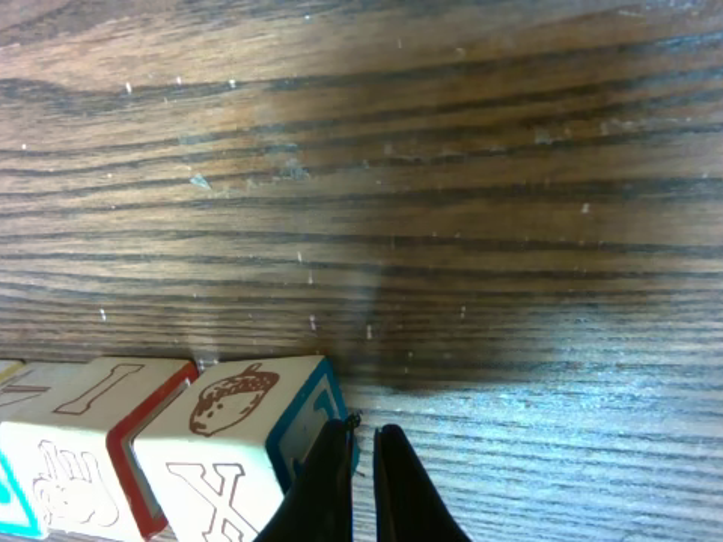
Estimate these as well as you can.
Would you say the surface at (678,229) sits under 6 cm away from the camera? Yes or no?
=> no
In this image, is the surface at (366,301) over 7 cm away from the camera? Yes or no?
=> yes
The surface at (64,453) — depth?
=> about 10.2 cm
Please estimate how far the surface at (64,453) lies from the surface at (466,428).
=> about 8.4 cm
Need depth of the surface at (532,377) from the camera.
=> about 9.6 cm
how far between the surface at (173,321) and the surface at (678,229)
=> about 10.8 cm
